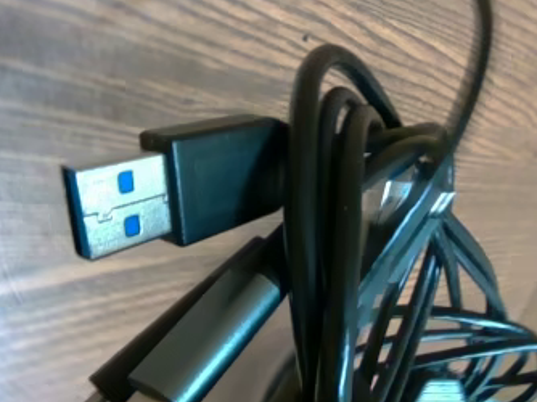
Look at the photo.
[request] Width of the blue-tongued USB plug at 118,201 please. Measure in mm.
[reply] 16 mm.
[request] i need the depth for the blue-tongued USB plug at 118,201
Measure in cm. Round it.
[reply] 9 cm.
